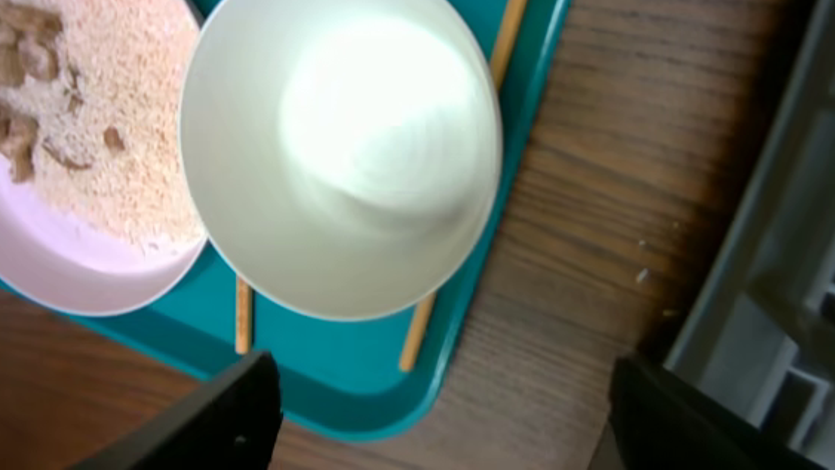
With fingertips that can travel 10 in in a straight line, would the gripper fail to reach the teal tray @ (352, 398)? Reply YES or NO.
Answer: NO
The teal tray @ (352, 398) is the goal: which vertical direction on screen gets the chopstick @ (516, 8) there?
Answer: down
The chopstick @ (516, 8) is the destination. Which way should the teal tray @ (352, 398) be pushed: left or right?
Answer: right
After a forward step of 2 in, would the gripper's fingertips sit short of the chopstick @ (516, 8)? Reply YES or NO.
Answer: YES
